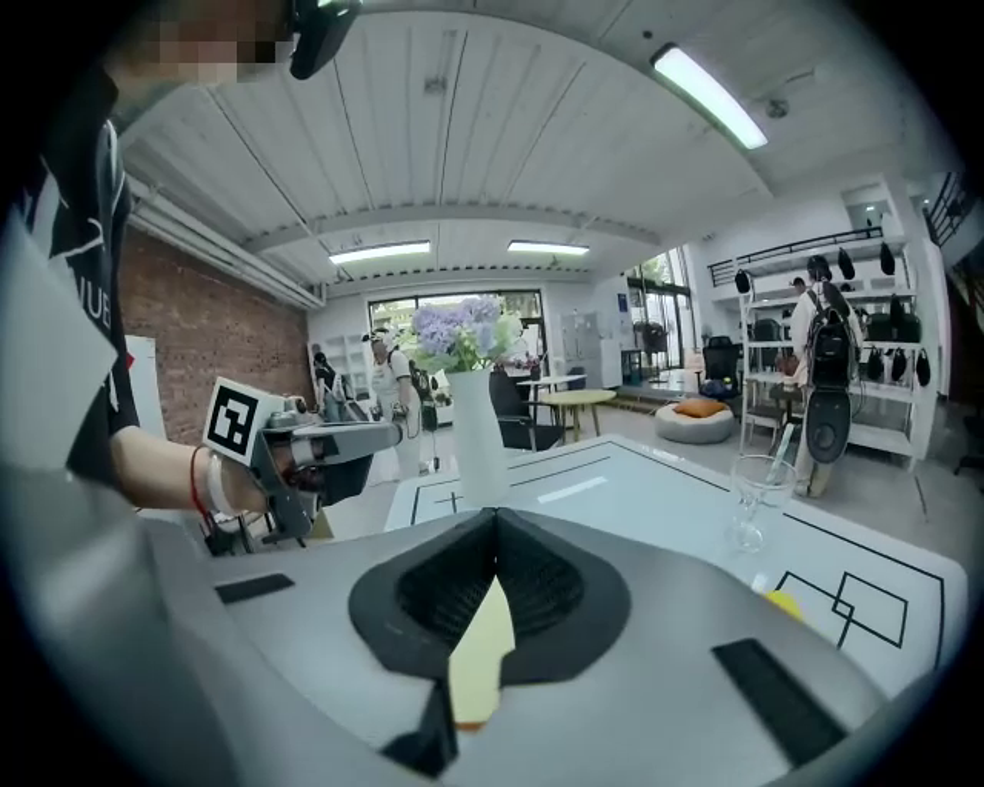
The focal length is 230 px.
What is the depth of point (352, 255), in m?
2.226
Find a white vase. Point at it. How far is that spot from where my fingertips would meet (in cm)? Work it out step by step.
Where the fingertips would meet: at (482, 504), depth: about 10.7 cm
White vase: at (480, 452), depth: about 37.5 cm
Forward = object depth - fingertip depth = 37.5 - 10.7 = 26.8 cm
Right of the fingertips: about -1.9 cm
Down from the fingertips: about 4.2 cm
Total distance = sqrt(forward^2 + right^2 + down^2) = sqrt(26.8^2 + (-1.9)^2 + 4.2^2) = 27.2 cm
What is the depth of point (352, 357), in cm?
363.7
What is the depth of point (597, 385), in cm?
461.5
